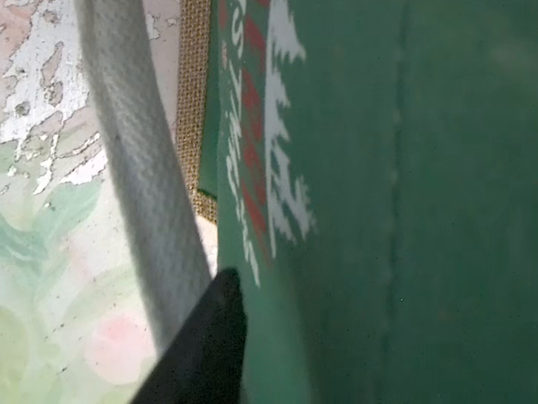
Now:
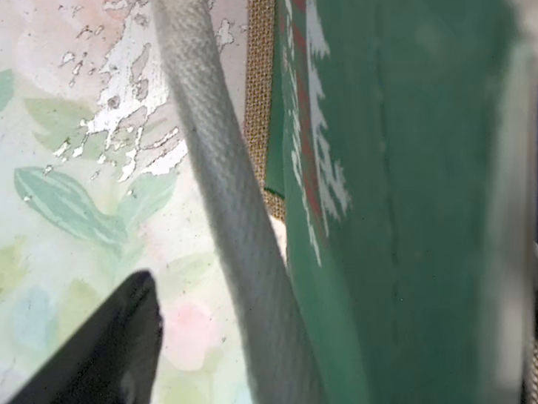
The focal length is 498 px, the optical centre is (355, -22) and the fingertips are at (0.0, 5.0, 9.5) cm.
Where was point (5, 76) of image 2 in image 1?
out of view
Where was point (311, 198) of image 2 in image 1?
[253, 212]
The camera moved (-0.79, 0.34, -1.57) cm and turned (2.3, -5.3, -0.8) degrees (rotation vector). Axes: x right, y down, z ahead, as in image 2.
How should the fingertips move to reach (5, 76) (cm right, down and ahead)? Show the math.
In image 1: out of view, so can't triangulate
Depth ≈ 23.0 cm
Right of the camera ≈ -16.2 cm
Down from the camera ≈ 4.2 cm
Offset = (right, down, depth) - fingertips = (-16.2, 4.2, 23.0) - (0.0, 5.0, 9.5) = (-16.2, -0.8, 13.5) cm
If I closed now, would that point be between the fingertips? no
